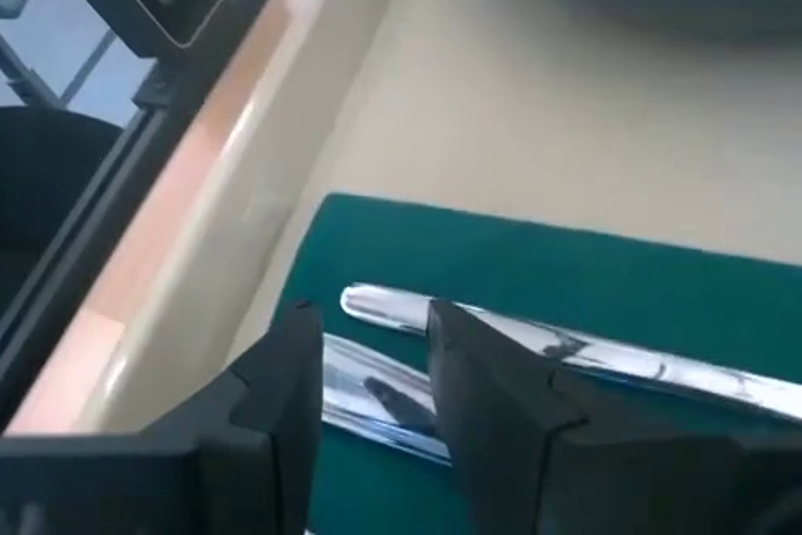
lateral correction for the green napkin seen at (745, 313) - right
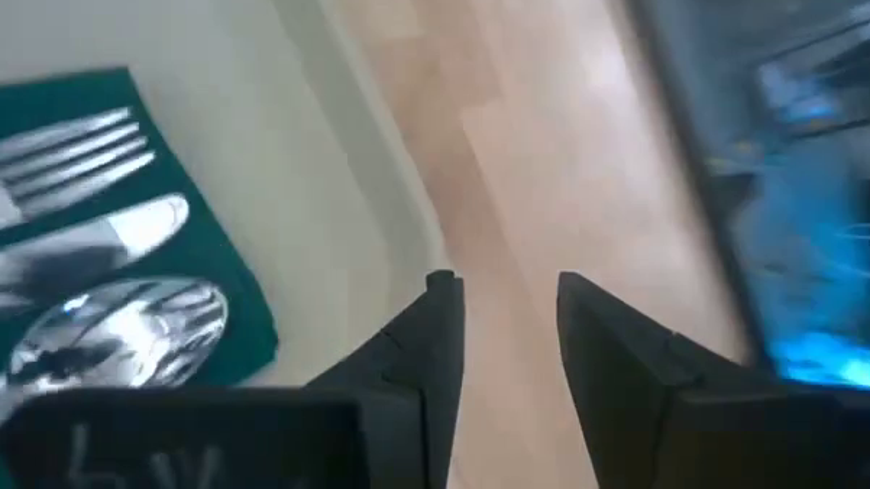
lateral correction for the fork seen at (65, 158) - left
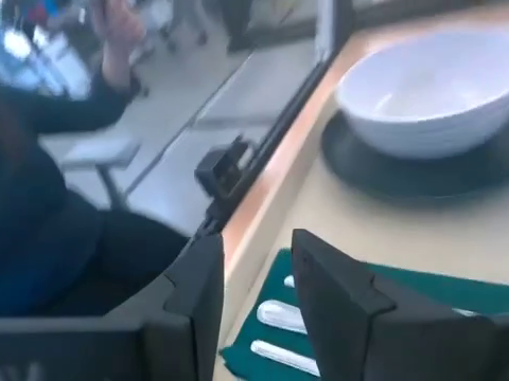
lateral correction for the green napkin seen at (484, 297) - right
